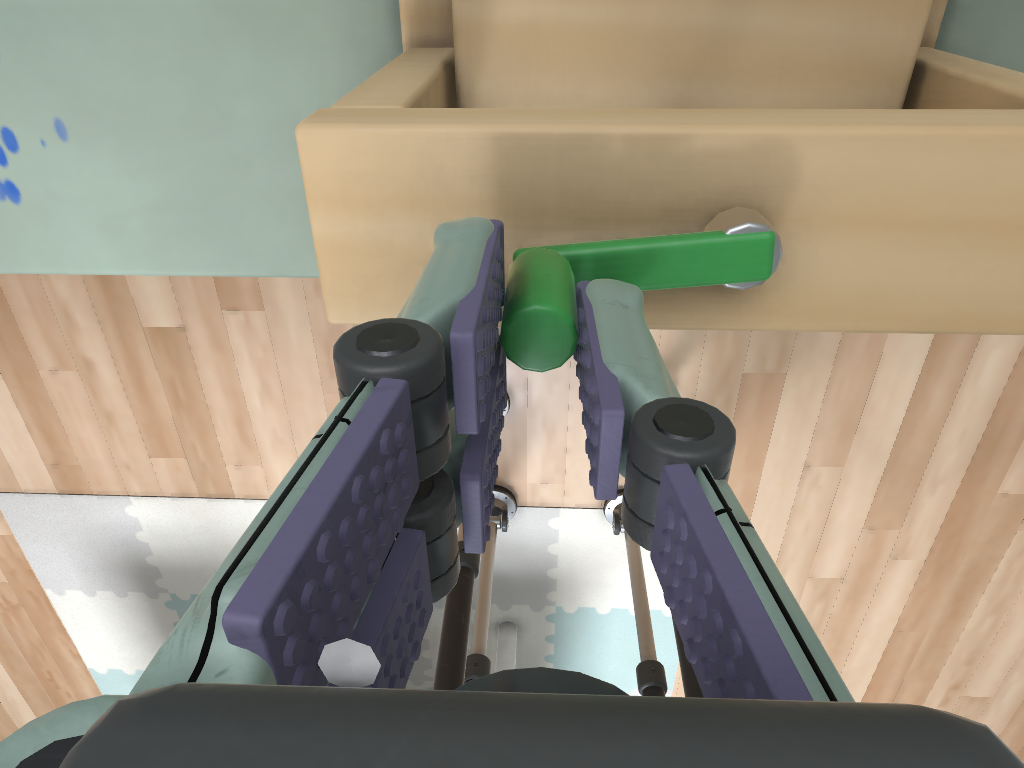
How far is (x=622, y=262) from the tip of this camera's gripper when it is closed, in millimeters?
33

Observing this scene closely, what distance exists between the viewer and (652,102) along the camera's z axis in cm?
23.0

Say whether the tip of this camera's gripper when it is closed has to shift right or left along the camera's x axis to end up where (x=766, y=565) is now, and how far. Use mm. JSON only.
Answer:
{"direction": "right", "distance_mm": 25}

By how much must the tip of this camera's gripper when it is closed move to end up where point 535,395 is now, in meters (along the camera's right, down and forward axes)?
(0.038, 0.026, 1.121)

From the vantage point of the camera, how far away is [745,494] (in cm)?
135.8

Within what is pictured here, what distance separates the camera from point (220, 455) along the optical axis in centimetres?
136.6

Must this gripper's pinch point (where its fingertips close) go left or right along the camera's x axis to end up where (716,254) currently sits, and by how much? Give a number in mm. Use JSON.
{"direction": "right", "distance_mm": 39}

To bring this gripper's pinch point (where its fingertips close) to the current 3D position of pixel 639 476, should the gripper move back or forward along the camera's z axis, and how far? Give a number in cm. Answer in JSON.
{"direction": "back", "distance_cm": 3.5}

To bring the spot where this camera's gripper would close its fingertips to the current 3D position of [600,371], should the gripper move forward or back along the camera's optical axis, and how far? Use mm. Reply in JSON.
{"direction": "back", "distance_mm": 21}

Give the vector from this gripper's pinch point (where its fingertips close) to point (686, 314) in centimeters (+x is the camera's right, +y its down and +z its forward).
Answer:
(3.8, -1.3, 3.8)

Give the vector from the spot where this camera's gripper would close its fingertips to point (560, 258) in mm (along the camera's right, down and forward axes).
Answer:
(5, -22, 14)

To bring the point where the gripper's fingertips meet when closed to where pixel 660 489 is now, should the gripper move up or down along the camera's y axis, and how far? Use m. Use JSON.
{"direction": "down", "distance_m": 0.019}

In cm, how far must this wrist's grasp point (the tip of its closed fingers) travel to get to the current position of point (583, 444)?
119.0

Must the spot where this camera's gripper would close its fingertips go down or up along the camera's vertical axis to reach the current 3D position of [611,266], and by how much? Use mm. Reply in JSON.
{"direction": "up", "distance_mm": 21}

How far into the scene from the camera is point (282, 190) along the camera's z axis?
1.021 feet

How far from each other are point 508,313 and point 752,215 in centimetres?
6.2

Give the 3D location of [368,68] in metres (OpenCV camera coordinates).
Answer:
(-0.059, -0.130, 0.282)

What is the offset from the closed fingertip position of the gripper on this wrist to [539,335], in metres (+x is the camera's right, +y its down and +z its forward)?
(0.000, -0.004, -0.005)
